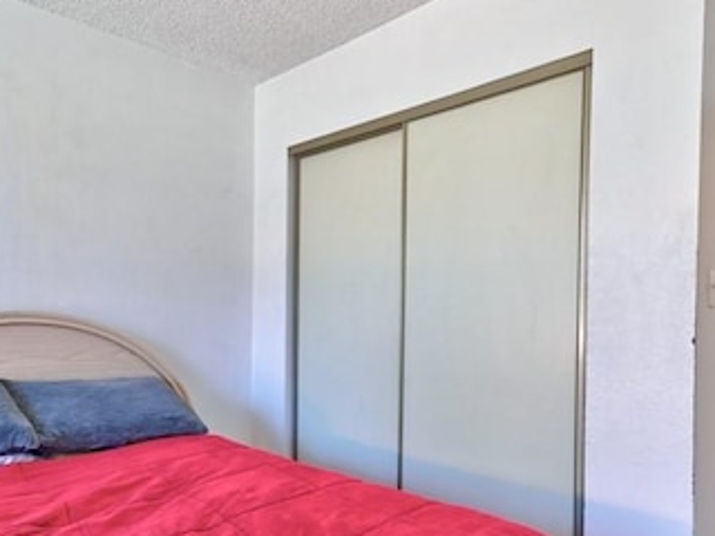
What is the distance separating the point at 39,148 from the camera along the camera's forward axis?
2500 millimetres

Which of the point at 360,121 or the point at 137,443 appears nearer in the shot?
the point at 137,443

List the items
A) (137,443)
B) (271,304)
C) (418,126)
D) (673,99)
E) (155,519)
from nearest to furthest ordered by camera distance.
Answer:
(155,519) → (673,99) → (137,443) → (418,126) → (271,304)

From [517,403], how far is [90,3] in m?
2.40

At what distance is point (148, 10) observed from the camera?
8.54 feet

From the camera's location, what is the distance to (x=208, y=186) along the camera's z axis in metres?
3.16

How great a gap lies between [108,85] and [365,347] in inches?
67.7

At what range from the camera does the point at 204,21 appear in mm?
2708

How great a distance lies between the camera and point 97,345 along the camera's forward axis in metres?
2.58

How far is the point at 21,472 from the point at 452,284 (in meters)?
1.71

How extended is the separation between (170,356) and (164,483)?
132 centimetres

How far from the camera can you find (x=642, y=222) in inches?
73.8

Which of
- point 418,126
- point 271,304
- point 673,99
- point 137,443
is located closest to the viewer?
point 673,99

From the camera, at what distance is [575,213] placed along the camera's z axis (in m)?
2.09

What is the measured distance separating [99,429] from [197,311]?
3.40ft

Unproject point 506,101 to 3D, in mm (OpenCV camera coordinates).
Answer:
(553, -617, 2325)

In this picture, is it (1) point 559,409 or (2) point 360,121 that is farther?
(2) point 360,121

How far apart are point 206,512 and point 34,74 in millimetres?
2058

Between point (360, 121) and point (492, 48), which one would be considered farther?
point (360, 121)

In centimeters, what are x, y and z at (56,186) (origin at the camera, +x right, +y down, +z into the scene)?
(-133, -35, 255)

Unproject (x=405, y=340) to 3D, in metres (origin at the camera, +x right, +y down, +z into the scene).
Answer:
(0.21, 0.33, 2.61)

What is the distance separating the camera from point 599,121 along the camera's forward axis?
2.00 metres

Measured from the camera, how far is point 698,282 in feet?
5.78
